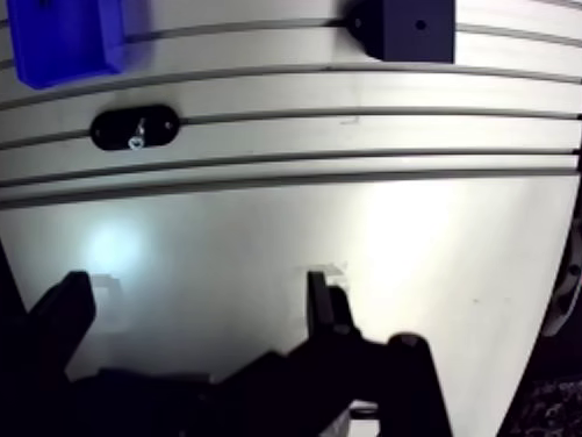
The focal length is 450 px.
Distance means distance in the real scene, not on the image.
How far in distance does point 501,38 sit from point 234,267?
433 mm

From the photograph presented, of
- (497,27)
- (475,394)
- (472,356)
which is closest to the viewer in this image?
(497,27)

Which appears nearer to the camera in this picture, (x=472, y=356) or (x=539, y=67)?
(x=539, y=67)

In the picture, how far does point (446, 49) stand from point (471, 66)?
0.104 meters

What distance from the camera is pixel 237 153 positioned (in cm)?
49.7

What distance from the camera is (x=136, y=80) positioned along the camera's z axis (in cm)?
45.6

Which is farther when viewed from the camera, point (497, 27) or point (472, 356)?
point (472, 356)

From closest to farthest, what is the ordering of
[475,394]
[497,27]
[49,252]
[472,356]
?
[497,27] < [49,252] < [472,356] < [475,394]

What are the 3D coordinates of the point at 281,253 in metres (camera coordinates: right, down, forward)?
(-0.011, 0.043, 0.547)

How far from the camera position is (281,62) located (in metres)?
0.457

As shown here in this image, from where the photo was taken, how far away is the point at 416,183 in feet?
1.698

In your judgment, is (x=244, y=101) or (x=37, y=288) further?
(x=37, y=288)

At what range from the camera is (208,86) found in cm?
46.2

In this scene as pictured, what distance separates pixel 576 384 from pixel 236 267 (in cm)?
250.1

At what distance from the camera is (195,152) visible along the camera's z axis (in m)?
0.493

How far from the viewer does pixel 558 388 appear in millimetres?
2069

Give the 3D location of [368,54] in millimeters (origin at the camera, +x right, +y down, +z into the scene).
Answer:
(82, -171, 437)

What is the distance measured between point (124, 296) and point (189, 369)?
15.2 cm

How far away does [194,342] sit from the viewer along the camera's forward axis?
596mm

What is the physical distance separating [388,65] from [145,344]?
486 mm

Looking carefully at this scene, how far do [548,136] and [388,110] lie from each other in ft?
0.758

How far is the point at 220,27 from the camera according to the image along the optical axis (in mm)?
441

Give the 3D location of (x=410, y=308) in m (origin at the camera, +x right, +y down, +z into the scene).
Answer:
(0.167, 0.125, 0.598)
